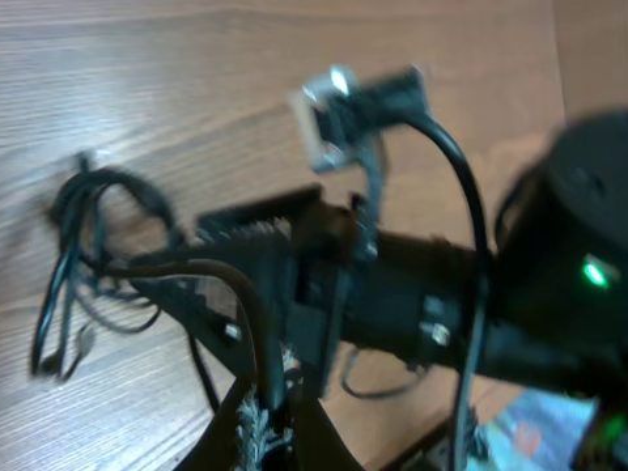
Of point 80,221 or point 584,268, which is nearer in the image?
point 584,268

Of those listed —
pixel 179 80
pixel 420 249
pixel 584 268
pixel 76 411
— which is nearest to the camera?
pixel 584 268

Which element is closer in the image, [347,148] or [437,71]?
[347,148]

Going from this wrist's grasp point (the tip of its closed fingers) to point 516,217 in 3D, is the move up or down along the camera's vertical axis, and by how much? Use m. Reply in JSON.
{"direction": "up", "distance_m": 0.040}

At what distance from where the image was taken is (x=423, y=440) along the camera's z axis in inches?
24.57

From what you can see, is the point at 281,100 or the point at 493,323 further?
the point at 281,100

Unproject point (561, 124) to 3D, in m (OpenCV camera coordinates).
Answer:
(0.459, -0.206, 0.827)

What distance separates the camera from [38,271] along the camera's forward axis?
1.099 ft

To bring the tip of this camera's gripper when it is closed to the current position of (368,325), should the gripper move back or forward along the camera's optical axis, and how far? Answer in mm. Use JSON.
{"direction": "forward", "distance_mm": 94}

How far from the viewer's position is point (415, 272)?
18.6 centimetres

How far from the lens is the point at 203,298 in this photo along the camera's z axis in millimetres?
193

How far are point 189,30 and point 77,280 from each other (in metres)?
0.26

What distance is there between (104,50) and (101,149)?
88mm

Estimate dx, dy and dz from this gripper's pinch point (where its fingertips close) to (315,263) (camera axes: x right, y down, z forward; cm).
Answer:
(0.9, -2.3, 7.6)

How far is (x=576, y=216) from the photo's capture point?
0.12 m

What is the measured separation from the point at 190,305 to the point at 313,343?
0.205ft

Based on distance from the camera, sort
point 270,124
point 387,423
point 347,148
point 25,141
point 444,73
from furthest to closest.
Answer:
1. point 444,73
2. point 387,423
3. point 270,124
4. point 25,141
5. point 347,148

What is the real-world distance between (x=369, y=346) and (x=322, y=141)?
0.09 m

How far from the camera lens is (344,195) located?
20.66 inches

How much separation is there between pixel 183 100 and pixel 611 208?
37.3cm

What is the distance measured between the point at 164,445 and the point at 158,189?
0.25 metres

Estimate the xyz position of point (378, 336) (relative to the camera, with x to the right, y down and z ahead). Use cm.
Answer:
(2.8, 4.5, 19.1)

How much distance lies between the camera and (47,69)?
33.4 cm

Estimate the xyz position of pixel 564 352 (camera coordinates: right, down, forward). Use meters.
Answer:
(0.096, 0.045, 0.171)

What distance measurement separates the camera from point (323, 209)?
8.17 inches

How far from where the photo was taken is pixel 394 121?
17.0 cm

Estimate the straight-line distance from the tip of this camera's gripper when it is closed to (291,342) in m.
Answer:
0.08
